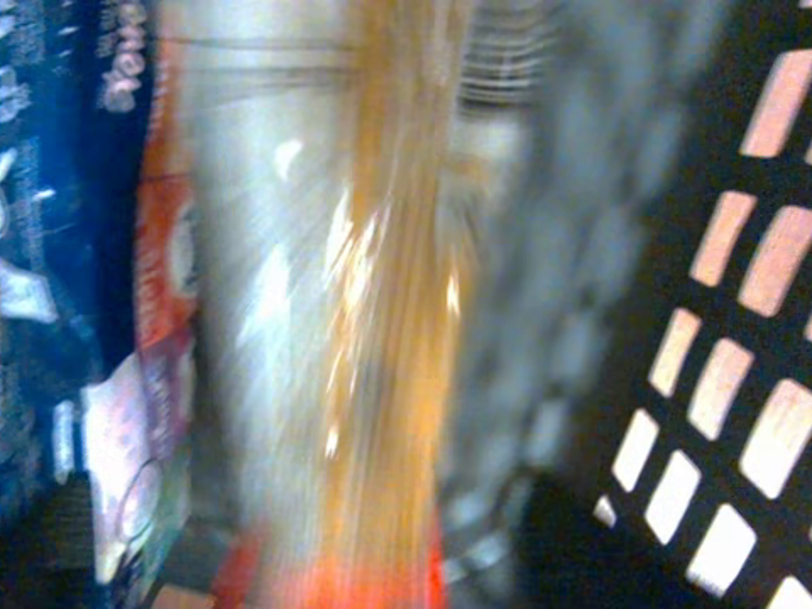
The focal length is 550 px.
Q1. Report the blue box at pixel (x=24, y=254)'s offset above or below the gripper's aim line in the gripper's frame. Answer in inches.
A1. up by 0.9

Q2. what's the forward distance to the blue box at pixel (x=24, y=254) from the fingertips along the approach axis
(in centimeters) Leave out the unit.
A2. 5.9

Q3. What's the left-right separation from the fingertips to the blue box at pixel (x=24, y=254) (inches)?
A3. left by 3.0

